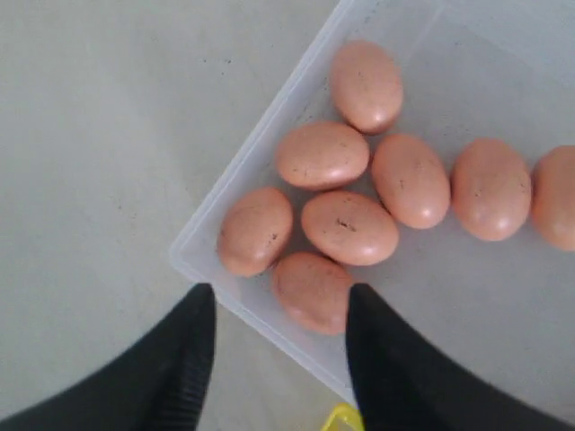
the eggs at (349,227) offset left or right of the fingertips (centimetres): right 3.8
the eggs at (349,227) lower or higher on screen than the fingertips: higher
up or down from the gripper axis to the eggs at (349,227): down
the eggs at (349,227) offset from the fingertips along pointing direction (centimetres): 12.5
